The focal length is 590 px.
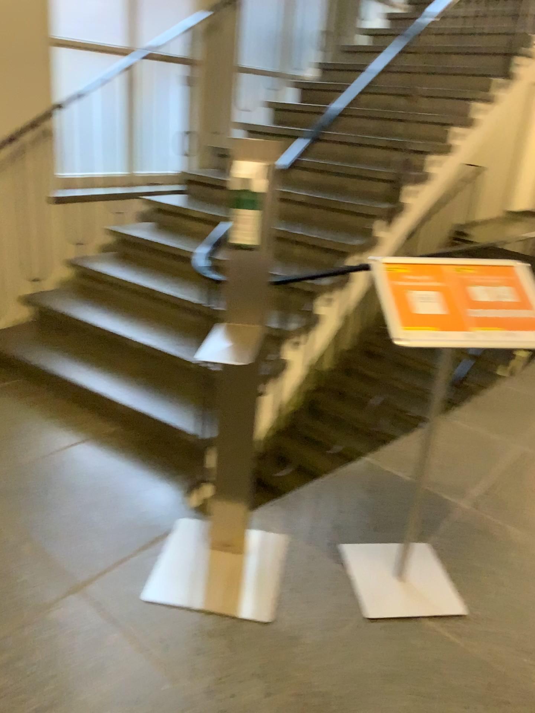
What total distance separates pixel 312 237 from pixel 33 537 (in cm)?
213

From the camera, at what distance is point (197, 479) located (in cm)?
228

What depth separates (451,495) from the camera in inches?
96.9

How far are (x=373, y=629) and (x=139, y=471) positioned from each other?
1.14m

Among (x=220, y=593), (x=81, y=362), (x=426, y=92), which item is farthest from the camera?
(x=426, y=92)

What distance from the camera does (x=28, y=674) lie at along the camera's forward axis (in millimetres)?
1543

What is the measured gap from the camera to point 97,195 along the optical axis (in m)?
3.92

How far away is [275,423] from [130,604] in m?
0.98

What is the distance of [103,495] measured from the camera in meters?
2.27

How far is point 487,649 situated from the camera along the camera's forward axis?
1750mm

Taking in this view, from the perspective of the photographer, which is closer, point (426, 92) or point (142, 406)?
point (142, 406)

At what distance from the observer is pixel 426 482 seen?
2539mm

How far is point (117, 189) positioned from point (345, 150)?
61.5 inches

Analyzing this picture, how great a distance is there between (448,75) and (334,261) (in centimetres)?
164

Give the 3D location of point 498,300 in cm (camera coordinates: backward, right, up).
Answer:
(-162, 64, 13)

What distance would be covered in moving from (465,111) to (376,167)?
80 cm

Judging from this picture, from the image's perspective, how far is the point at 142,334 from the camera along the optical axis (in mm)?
2922

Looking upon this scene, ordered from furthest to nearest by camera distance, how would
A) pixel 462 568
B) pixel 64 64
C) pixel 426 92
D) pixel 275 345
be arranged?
1. pixel 426 92
2. pixel 64 64
3. pixel 275 345
4. pixel 462 568

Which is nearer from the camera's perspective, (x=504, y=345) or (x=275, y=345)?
(x=504, y=345)

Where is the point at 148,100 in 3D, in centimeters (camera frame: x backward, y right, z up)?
(-387, -78, 163)

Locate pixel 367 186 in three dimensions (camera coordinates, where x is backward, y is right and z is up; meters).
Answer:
(-3.70, 0.63, 1.02)

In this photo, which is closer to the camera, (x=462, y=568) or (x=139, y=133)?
(x=462, y=568)

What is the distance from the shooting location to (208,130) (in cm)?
473
